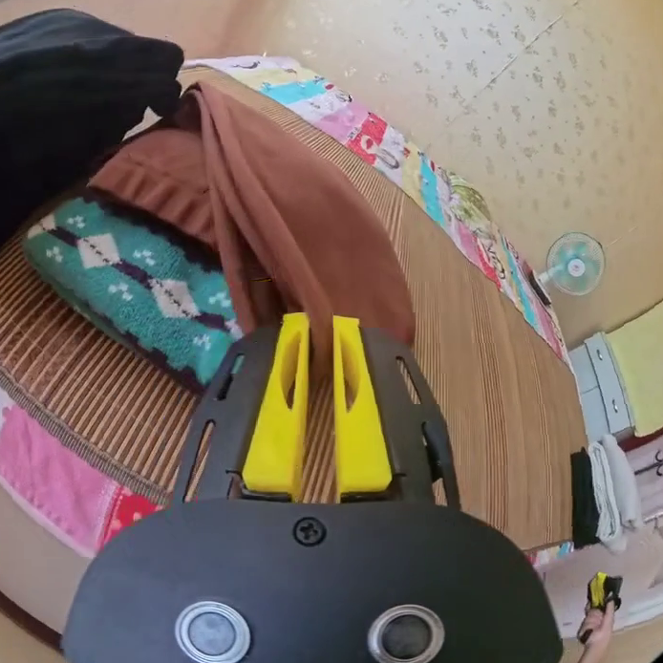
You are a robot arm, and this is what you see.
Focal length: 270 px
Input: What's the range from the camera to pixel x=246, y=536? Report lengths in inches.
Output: 1.8 in
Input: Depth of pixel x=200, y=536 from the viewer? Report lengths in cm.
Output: 4.4 cm
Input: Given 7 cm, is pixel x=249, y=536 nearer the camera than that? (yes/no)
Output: yes
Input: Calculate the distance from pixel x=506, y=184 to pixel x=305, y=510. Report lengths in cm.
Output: 202.5 cm
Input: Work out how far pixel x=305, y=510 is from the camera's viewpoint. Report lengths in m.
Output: 0.051 m
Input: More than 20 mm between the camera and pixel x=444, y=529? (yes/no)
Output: yes
